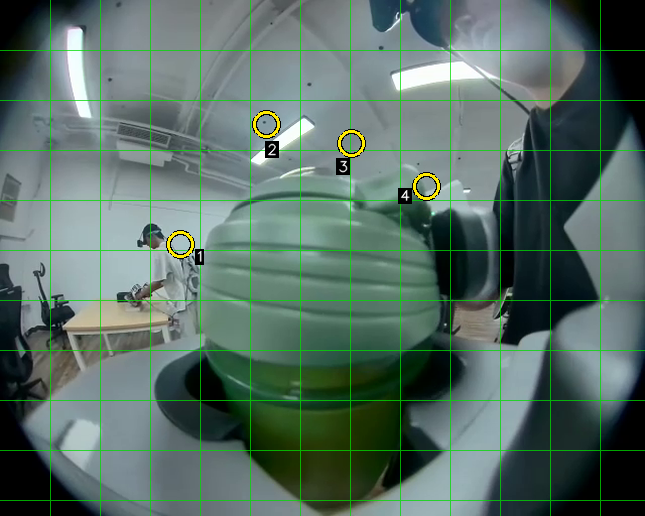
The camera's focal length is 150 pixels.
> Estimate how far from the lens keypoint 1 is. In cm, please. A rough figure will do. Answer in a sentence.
I'd estimate 228 cm.
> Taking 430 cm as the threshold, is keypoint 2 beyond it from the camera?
no
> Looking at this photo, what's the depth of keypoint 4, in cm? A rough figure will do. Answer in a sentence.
The camera is 410 cm from keypoint 4.
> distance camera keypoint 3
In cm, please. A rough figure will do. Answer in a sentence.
It's roughly 282 cm from the lens.
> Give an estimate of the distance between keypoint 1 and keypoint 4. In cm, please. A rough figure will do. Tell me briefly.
About 669 cm.
